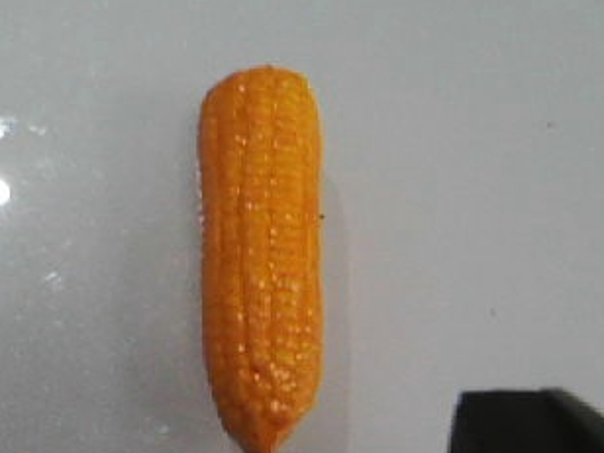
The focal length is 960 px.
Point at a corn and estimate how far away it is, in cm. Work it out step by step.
Pixel: (261, 251)
Opposite edges: (200, 263), (319, 262)
Apparent size = sqrt((319 - 200)**2 + (263 - 262)**2) = 119 px
Actual size ~ 3.9 cm
Depth = focal length * actual size / apparent size = 960 * 3.9 / 119 = 31.5 cm
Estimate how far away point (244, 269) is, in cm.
31.0
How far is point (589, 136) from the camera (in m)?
0.378
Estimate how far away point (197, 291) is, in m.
0.351
